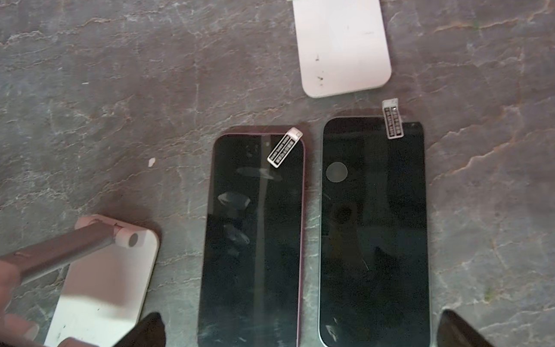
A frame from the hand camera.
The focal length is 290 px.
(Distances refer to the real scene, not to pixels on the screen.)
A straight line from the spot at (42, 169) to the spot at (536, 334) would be thirty-eight centimetres long.
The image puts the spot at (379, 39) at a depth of twenty-one centimetres.
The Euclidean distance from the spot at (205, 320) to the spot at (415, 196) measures sixteen centimetres.
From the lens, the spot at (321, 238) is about twenty centimetres away.
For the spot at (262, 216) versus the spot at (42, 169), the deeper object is the spot at (42, 169).
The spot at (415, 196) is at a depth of nineteen centimetres.
